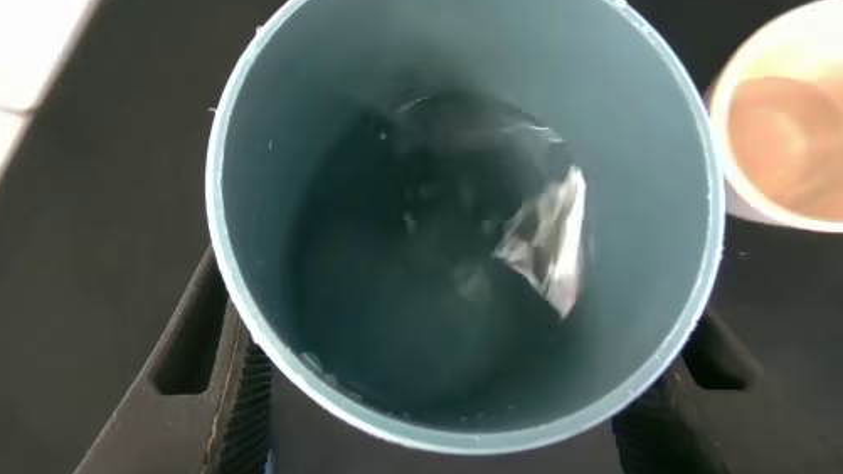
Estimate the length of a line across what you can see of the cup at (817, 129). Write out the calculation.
Real size ≈ 7.5 cm
Endpoints: (817, 0), (817, 231)
Size in the image = 231 - 0 = 231 px
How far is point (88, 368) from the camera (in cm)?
41.3
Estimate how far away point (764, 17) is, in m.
0.265
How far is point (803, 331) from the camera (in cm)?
26.4
